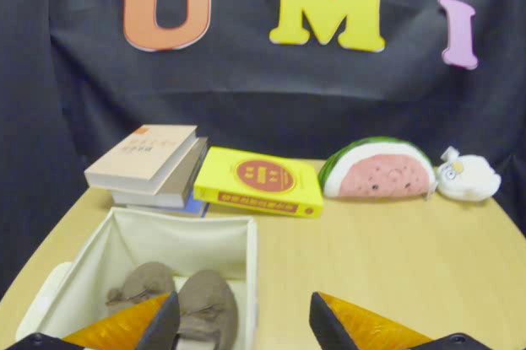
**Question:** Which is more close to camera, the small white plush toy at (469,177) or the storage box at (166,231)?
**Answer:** the storage box

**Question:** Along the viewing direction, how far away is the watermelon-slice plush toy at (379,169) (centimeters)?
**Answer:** around 55.0 cm

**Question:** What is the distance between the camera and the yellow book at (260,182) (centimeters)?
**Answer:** around 55.9 cm

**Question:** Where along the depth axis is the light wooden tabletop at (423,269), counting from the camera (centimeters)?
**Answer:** around 40.5 cm

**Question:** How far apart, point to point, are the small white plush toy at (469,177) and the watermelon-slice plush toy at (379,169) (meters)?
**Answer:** around 0.280 m

